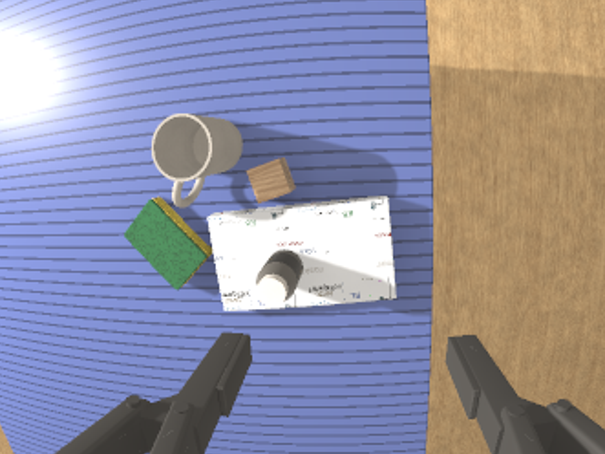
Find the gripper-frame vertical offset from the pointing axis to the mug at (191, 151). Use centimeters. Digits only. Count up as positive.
+6.5
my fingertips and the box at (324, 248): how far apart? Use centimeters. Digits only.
32.8
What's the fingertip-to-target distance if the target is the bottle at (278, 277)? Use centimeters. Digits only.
26.3
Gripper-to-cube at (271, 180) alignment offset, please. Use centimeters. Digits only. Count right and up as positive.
[-8.8, +3.1]
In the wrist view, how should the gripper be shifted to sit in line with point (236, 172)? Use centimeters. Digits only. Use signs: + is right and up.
[-13.9, +3.6]
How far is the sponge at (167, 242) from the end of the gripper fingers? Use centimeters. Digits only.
40.2
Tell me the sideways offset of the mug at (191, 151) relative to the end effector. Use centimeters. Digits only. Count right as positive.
-19.5
